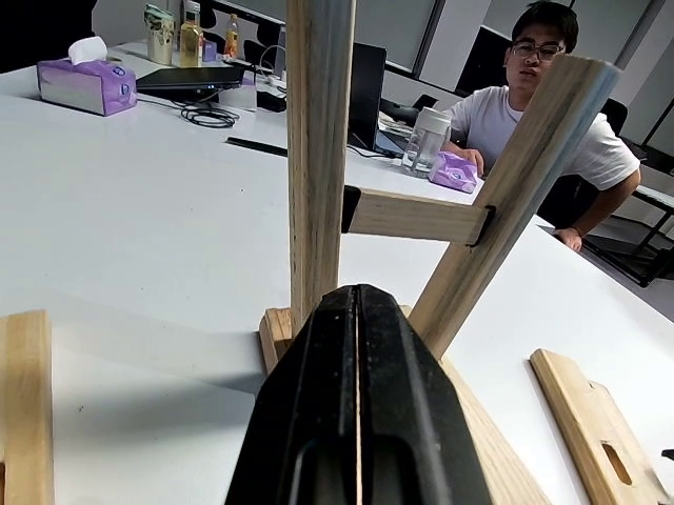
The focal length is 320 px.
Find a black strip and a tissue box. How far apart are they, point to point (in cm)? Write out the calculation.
Black strip: pixel (352, 194), depth ~ 15.6 cm
Tissue box: pixel (99, 86), depth ~ 47.7 cm
Offset in the image plane ~ 44.5 cm
Depth offset = 47.7 - 15.6 = 32.1 cm
Straight-line distance = sqrt(offset in the image plane**2 + depth offset**2) = sqrt(44.5**2 + 32.1**2) = 54.9 cm
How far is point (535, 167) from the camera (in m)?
0.186
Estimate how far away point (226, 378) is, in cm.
19.8
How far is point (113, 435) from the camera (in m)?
0.159
